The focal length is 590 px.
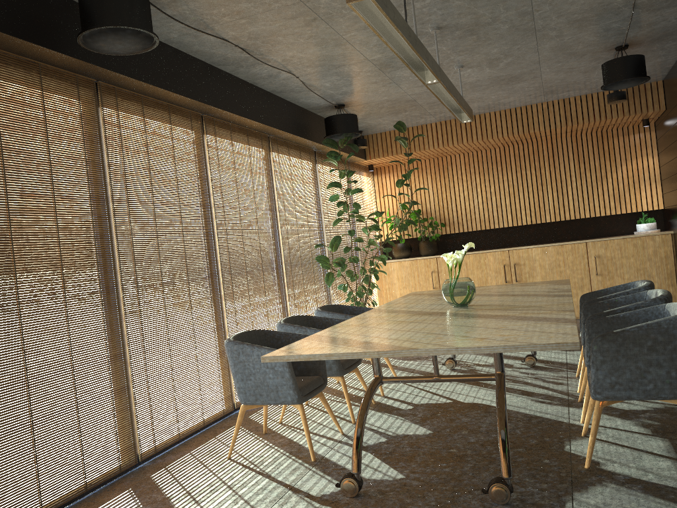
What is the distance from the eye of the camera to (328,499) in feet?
11.9

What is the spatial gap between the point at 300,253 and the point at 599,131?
18.8 feet

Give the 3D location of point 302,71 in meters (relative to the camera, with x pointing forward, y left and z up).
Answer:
(6.31, 0.39, 1.97)

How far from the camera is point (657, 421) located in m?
4.35

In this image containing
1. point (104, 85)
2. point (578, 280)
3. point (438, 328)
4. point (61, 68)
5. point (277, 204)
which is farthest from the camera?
point (578, 280)

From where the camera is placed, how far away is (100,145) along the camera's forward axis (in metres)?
4.60

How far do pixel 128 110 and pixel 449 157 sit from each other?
704 cm

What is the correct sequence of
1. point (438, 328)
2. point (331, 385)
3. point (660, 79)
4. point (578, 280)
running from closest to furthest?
point (438, 328)
point (331, 385)
point (660, 79)
point (578, 280)

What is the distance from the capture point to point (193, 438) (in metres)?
5.26

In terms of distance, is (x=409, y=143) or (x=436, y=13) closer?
(x=436, y=13)

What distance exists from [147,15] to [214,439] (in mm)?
3451

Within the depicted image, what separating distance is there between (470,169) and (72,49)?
8060 millimetres

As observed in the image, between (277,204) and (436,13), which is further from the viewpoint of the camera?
(277,204)

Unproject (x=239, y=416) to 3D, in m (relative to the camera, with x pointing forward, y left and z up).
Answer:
(4.63, 0.78, -1.28)

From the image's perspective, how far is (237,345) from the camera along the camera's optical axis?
14.8ft

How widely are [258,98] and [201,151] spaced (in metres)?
1.15

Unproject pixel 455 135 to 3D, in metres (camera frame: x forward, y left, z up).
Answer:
(9.66, -1.92, 1.94)

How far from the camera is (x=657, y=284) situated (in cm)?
917

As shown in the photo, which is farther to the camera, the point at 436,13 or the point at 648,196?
the point at 648,196

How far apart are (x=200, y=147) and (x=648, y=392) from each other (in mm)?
4458

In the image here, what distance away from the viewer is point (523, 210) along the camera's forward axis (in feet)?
34.2

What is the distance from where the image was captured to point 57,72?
4264mm

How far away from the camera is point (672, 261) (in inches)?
358
